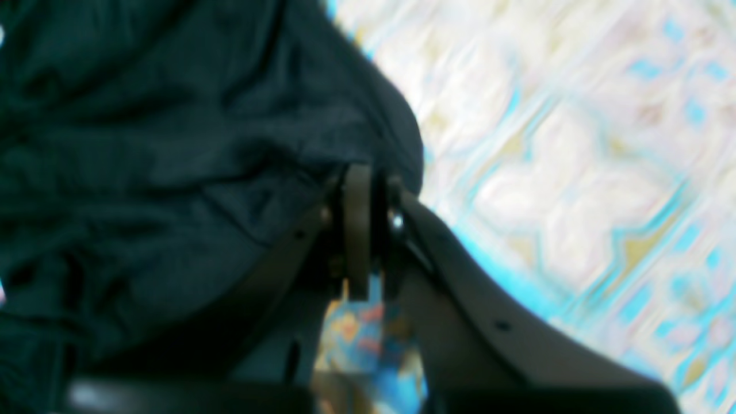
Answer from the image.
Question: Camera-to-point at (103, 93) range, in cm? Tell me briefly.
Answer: 16.4 centimetres.

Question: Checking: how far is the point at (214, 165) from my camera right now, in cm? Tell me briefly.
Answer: Approximately 15.4 centimetres.

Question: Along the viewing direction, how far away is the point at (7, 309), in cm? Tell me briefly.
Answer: 14.8 centimetres, roughly.

